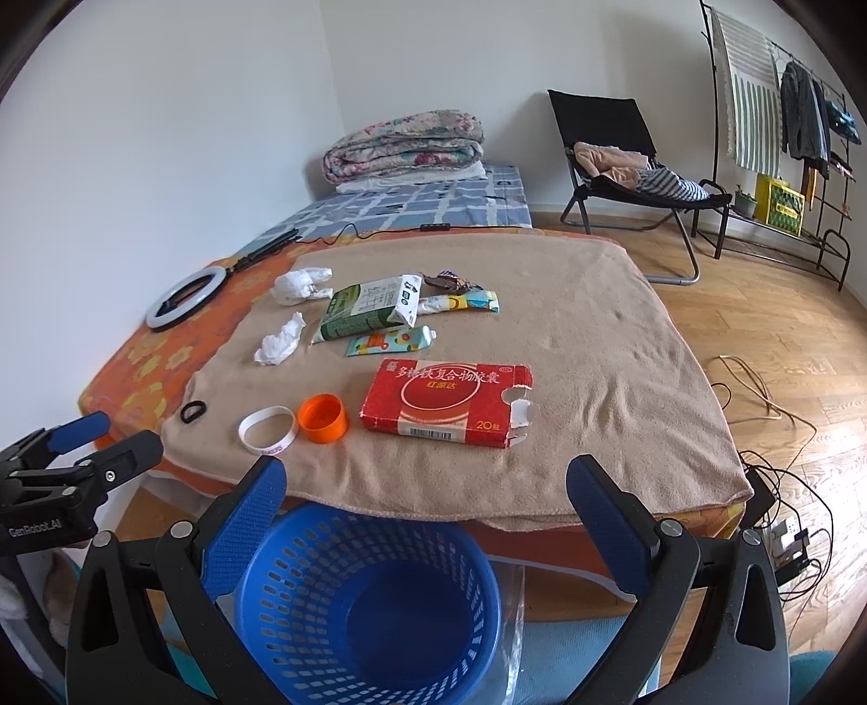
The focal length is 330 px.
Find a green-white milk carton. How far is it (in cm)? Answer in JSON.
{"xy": [371, 309], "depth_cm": 40.0}
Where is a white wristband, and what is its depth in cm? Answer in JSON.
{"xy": [269, 430], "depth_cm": 32.0}
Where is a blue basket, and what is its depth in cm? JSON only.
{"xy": [369, 602], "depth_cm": 41.6}
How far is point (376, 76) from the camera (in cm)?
139.8
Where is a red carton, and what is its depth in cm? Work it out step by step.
Position in the image: (450, 404)
Edges: (365, 398), (530, 407)
Span in pixels = √((530 - 365)² + (407 - 398)²) = 165 px
Real span ≈ 15.4 cm
Depth = focal length × real span / span in pixels = 330 × 15.4 / 165 = 30.8 cm
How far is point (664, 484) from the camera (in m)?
0.219
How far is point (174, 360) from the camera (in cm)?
48.1
